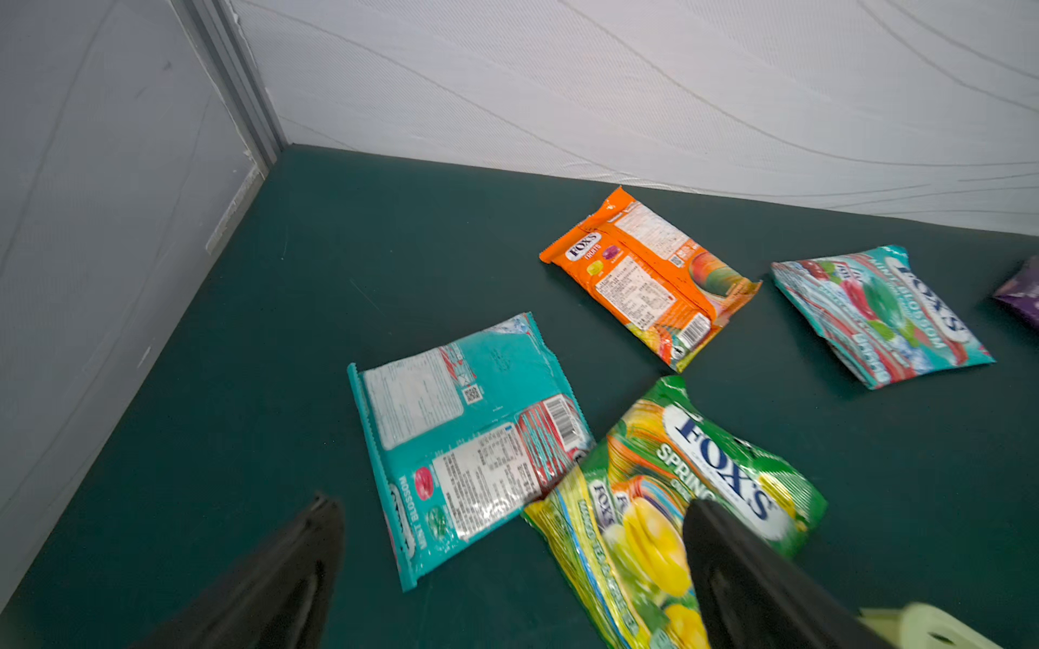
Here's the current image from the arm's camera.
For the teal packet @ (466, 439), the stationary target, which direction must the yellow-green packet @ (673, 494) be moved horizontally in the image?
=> left
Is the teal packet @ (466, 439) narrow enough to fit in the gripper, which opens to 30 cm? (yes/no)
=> yes
